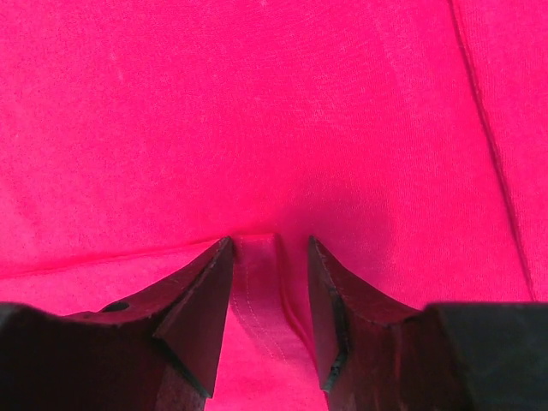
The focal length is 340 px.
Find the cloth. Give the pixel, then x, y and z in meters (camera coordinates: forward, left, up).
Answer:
(257, 111), at (0.127, 0.009, 0.035)

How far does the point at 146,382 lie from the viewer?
61 mm

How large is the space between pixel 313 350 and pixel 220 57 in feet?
0.47

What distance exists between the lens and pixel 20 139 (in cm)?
14.2

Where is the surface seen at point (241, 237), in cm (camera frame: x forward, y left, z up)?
(14.9, 1.8, -1.5)

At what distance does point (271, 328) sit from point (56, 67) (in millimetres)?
146

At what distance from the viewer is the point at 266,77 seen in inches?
4.80

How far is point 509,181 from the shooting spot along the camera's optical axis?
125 mm

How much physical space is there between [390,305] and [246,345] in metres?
0.12

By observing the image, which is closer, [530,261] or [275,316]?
[530,261]

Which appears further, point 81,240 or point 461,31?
point 81,240

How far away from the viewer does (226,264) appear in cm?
12.9

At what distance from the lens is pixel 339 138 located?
0.13 m

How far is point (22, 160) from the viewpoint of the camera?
14.5 cm

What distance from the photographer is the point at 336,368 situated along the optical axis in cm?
6.7

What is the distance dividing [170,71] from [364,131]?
0.247 feet

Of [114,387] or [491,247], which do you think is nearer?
[114,387]

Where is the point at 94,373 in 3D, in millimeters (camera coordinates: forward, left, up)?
(47, 26, -24)
